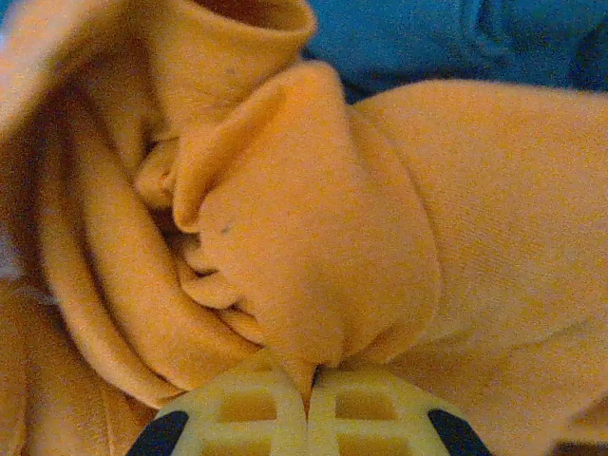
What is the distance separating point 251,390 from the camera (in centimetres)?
7.1

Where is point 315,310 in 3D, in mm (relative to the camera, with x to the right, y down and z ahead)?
(3, 16, 72)

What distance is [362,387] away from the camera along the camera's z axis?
0.071m

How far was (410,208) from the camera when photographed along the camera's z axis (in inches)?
2.92

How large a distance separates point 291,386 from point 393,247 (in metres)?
0.033

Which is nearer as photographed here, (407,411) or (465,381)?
(407,411)

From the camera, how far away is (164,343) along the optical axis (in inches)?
3.49

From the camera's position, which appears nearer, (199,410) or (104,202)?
(199,410)

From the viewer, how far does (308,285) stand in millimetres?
71

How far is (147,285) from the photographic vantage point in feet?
0.289

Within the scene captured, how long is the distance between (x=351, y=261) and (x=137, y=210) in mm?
55

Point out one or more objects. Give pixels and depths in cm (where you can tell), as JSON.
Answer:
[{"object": "orange t-shirt", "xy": [313, 237], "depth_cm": 7.0}, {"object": "dark slate-grey t-shirt", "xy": [456, 38]}]

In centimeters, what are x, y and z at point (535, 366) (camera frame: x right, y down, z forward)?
(6.4, 3.7, 10.0)

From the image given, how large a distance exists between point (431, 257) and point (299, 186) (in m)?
0.030

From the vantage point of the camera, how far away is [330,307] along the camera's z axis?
7.3cm

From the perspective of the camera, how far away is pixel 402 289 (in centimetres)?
7.4

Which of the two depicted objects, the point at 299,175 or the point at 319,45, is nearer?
the point at 299,175

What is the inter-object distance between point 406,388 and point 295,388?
2.1 centimetres
